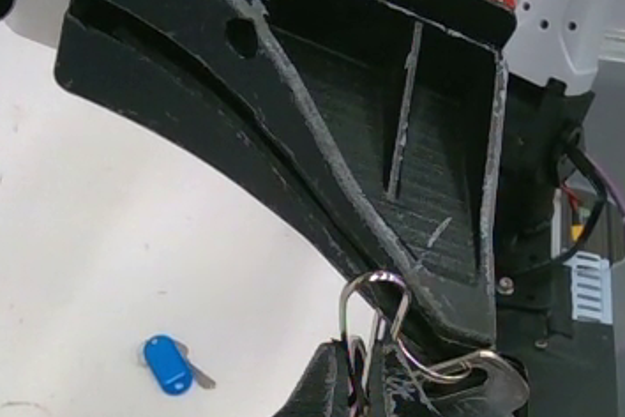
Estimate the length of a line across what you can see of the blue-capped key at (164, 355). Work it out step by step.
True size ≈ 4.5 cm
Opposite edges: (151, 337), (188, 387)
Size in the image = √((188 - 151)² + (387 - 337)²) = 62 px
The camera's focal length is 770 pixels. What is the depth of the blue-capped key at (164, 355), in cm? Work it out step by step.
Distance from the camera = focal length · true size / size in the image = 770 · 4.5 / 62 = 55.9 cm
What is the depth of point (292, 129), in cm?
15.9
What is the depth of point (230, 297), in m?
0.567
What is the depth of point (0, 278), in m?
0.569
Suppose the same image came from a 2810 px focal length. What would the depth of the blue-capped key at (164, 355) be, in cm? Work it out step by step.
Distance from the camera = focal length · true size / size in the image = 2810 · 4.5 / 62 = 204.0 cm
